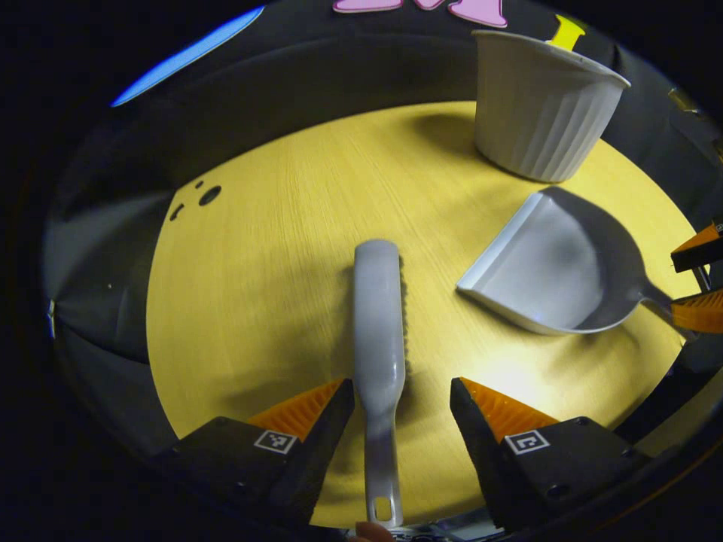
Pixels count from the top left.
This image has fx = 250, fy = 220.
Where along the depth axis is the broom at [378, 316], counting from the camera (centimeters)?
17 cm.
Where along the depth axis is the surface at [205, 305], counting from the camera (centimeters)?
25 cm.
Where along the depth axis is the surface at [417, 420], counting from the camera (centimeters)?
16 cm.
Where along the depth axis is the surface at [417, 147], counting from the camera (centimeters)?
32 cm.
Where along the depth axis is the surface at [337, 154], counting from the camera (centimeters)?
34 cm.
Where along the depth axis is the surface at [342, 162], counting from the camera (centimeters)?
33 cm.
